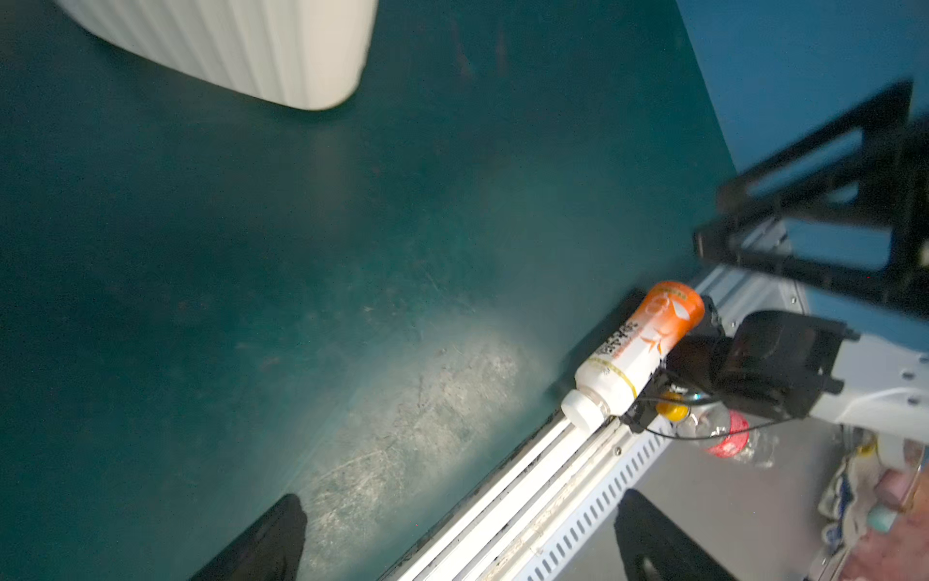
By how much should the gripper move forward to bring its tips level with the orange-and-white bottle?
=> Approx. 20.3 cm.
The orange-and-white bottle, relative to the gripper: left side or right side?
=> Right.
